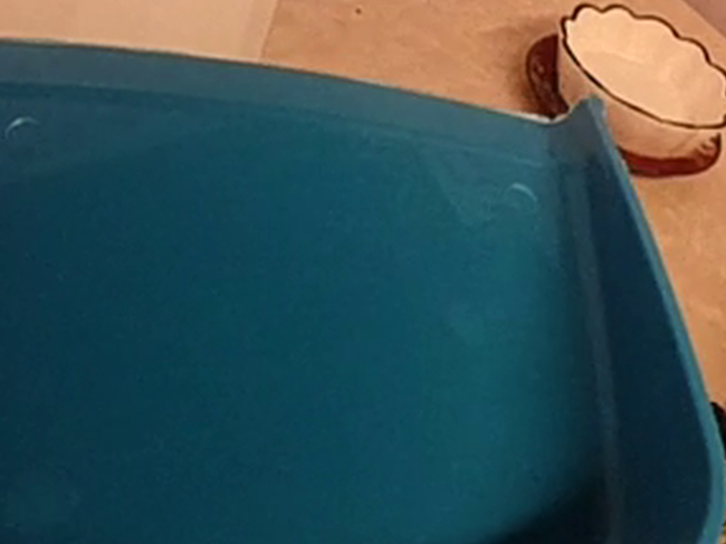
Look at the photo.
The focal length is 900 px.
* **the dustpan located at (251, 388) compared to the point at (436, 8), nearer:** The dustpan located at (251, 388)
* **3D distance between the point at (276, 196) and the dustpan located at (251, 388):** 3.5 cm
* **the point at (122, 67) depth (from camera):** 15.1 cm
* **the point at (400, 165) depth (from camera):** 15.5 cm
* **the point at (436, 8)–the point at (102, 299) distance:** 61.1 cm
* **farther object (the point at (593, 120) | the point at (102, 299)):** The point at (593, 120)
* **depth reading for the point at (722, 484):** 11.1 cm
